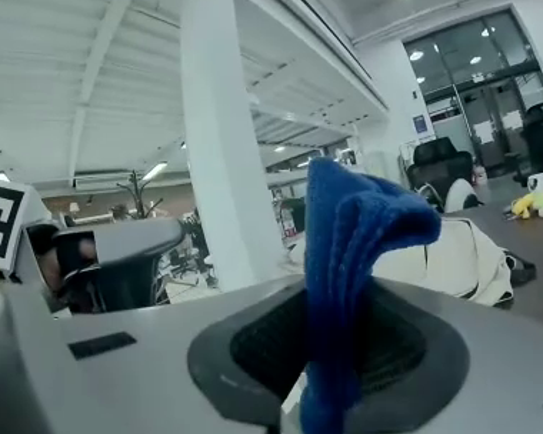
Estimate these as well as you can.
Input: which of the spot at pixel (460, 10) and the cloth near (347, 259) does the camera see from farther away
Return JSON.
Output: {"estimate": "spot at pixel (460, 10)"}
Input: From the camera, how far is the backpack near (447, 253) in feet? No need to be exact. Return JSON.
Output: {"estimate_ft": 1}
Input: Tell me which of the spot at pixel (437, 134) and the spot at pixel (160, 63) is more distant from the lens. Return JSON.
Output: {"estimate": "spot at pixel (437, 134)"}
Input: The spot at pixel (186, 46) — depth in feet? No need to be exact. Return JSON.
Output: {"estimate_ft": 3}
Input: The spot at pixel (510, 137) — depth in feet? No need to be exact. Return JSON.
Output: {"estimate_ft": 9}
Input: Please report the distance between the lens and the spot at pixel (310, 90). (in feet) No need to be exact. Return JSON.
Output: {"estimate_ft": 10}
Input: Camera-to-spot at pixel (163, 90) range in feet? No need to be exact. Return JSON.
Output: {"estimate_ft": 8}
